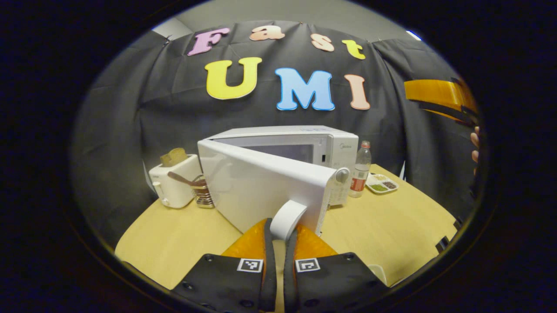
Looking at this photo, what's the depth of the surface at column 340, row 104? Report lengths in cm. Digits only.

78.1

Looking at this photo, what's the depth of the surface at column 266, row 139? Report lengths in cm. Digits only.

36.4

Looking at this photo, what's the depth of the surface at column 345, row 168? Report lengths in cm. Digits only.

36.6

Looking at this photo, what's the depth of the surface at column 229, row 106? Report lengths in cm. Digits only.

71.3

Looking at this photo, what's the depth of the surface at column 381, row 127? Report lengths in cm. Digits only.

80.9

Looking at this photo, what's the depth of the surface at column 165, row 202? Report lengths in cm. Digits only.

36.0

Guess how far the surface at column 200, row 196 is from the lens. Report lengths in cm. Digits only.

41.9

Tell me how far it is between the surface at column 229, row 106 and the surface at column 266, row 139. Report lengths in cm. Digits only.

51.6

